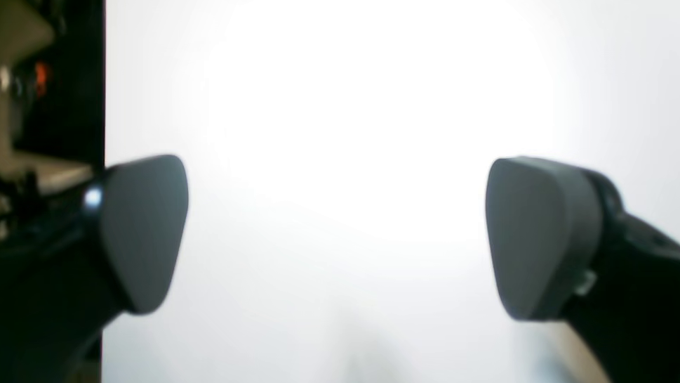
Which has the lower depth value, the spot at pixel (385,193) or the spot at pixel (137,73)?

The spot at pixel (385,193) is nearer.

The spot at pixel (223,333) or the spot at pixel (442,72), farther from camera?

The spot at pixel (223,333) is farther.

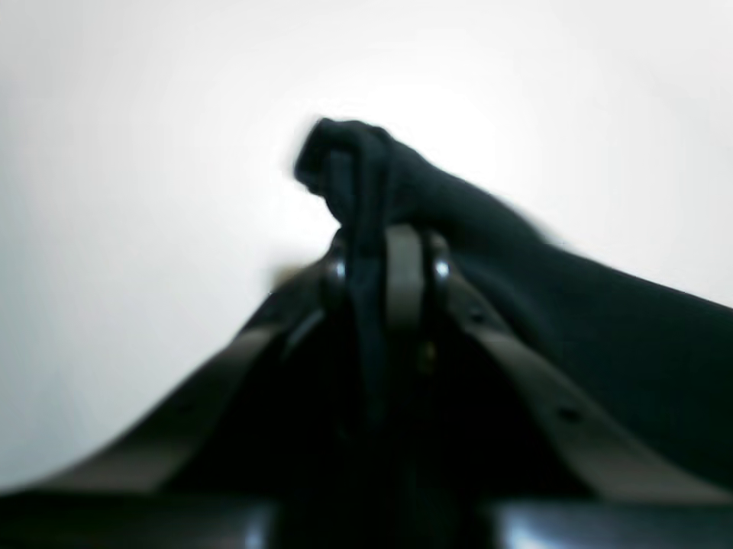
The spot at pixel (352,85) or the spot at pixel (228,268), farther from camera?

The spot at pixel (352,85) is farther.

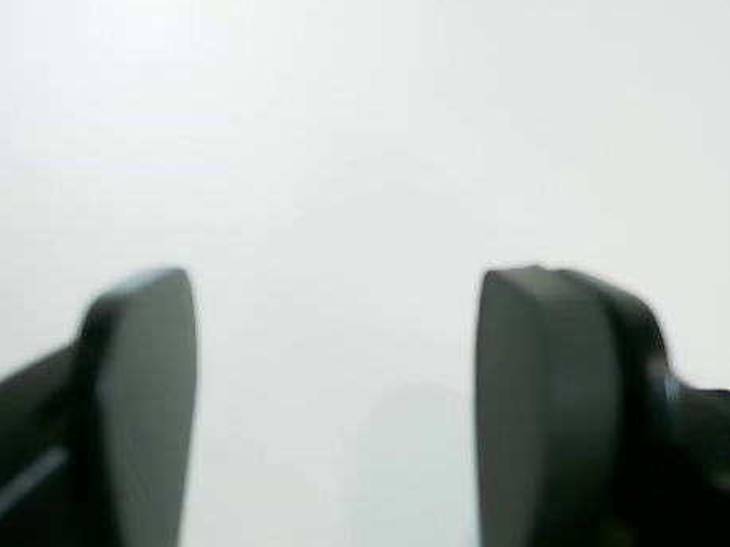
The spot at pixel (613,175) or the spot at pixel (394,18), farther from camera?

The spot at pixel (613,175) is farther.

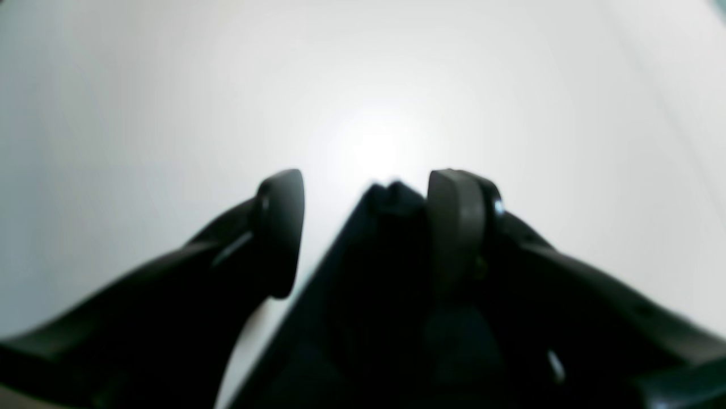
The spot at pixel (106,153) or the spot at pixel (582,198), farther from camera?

The spot at pixel (582,198) is farther.

